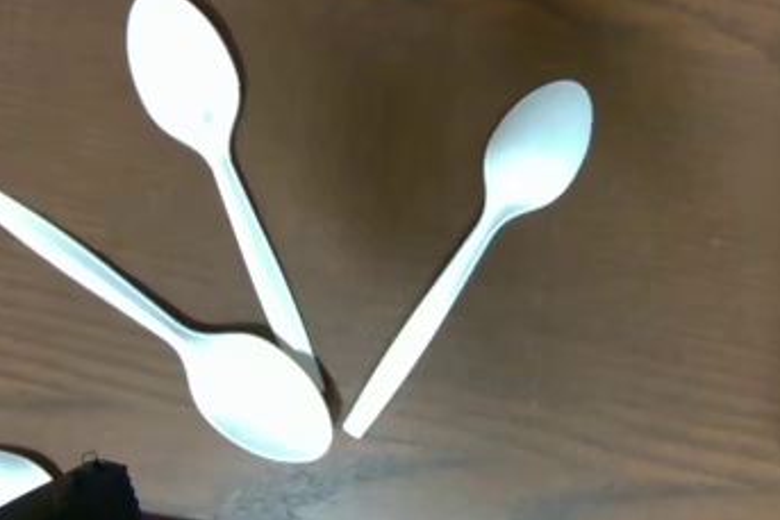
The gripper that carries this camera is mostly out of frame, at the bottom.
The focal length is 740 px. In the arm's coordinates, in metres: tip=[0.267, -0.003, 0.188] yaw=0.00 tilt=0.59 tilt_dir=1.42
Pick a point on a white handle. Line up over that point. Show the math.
White handle: at (37, 232)
Going straight down, the gripper lands at: (421, 387)
Offset right in the picture ≈ -0.150 m
Offset up in the picture ≈ 0.058 m
Picture right, in the arm's axes = (cos(yaw), sin(yaw)) = (cos(0.00), sin(0.00)) = (1.000, 0.000)
Picture up, in the arm's axes = (-sin(yaw), cos(yaw)) = (0.000, 1.000)
Move = offset right × picture right + offset up × picture up = -0.150 × (1.000, 0.000) + 0.058 × (0.000, 1.000) = (-0.150, 0.058) m
New position = tip + move = (0.267, -0.003) + (-0.150, 0.058) = (0.117, 0.055) m
Distance to move = √((-0.150)² + 0.058²) = 0.161 m
Already lined up (within 0.02 m)? 0.161 ≥ 0.02, so no
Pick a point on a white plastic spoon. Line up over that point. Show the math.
White plastic spoon: at (537, 151)
Going straight down, the gripper lands at: (421, 387)
Offset right in the picture ≈ 0.046 m
Offset up in the picture ≈ 0.096 m
Picture right, in the arm's axes = (cos(yaw), sin(yaw)) = (cos(0.00), sin(0.00)) = (1.000, 0.000)
Picture up, in the arm's axes = (-sin(yaw), cos(yaw)) = (0.000, 1.000)
Move = offset right × picture right + offset up × picture up = 0.046 × (1.000, 0.000) + 0.096 × (0.000, 1.000) = (0.046, 0.096) m
New position = tip + move = (0.267, -0.003) + (0.046, 0.096) = (0.313, 0.093) m
Distance to move = √(0.046² + 0.096²) = 0.106 m
Already lined up (within 0.02 m)? 0.106 ≥ 0.02, so no
